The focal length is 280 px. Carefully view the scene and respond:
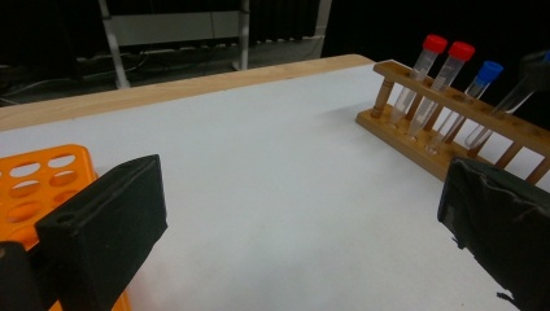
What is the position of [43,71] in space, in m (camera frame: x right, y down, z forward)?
(-1.283, -0.467, 1.547)

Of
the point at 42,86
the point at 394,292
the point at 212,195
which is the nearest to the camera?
the point at 394,292

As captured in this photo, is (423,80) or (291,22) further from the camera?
(291,22)

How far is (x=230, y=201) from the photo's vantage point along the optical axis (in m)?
0.264

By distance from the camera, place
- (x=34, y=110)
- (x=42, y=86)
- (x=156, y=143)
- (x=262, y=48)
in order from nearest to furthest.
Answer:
(x=156, y=143), (x=34, y=110), (x=42, y=86), (x=262, y=48)

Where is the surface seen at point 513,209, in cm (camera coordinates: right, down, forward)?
(5.4, 1.2, 6.4)

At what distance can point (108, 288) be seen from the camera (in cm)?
6.4

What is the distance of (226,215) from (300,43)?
2509mm

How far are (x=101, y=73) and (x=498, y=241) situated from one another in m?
2.083

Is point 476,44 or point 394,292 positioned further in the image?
point 476,44

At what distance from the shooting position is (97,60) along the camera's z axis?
1.866 m

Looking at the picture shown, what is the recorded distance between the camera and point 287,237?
240 mm

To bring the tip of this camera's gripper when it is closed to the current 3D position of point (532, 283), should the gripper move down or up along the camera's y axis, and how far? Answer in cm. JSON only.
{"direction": "down", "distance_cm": 2.0}

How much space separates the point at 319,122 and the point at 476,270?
0.773ft

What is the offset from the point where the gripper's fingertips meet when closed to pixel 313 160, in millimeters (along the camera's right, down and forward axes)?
(34, -3, 211)

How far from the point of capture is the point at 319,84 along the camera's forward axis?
481 millimetres

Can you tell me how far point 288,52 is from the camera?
2.309 metres

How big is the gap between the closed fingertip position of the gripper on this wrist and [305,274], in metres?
0.133

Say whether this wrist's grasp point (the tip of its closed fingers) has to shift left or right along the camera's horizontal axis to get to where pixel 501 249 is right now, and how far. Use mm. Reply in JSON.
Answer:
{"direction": "right", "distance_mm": 45}

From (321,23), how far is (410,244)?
2.748 metres

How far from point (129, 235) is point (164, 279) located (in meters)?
0.154

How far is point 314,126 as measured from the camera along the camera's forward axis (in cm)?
37.9

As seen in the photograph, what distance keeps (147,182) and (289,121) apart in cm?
31.3

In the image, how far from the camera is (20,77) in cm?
158.6

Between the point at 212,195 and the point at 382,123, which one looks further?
the point at 382,123

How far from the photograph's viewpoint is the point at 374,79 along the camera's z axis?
1.709ft

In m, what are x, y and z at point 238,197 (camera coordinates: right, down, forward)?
(-0.035, 0.040, 0.269)
